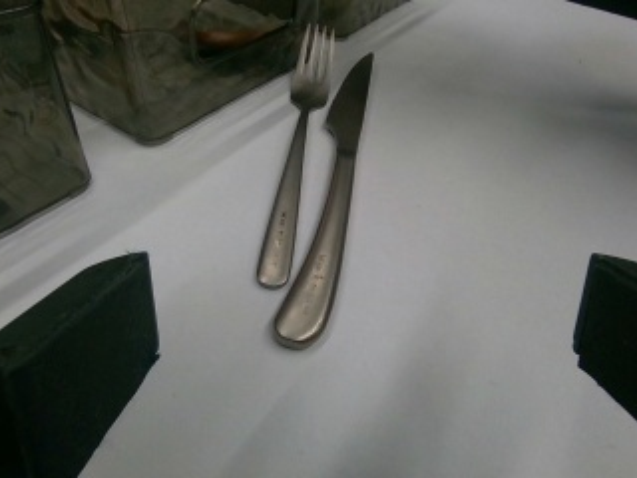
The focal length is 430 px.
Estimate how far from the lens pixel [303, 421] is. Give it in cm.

13.7cm.

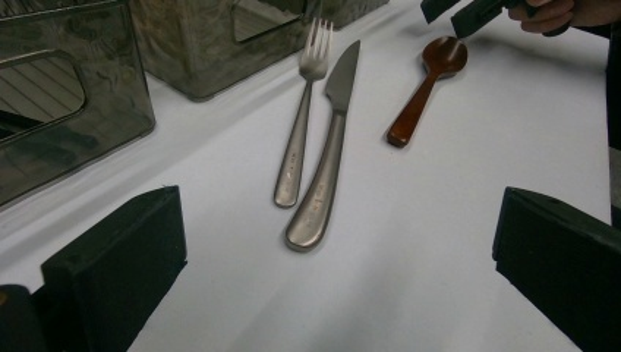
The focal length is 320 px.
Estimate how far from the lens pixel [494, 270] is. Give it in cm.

16.4cm.

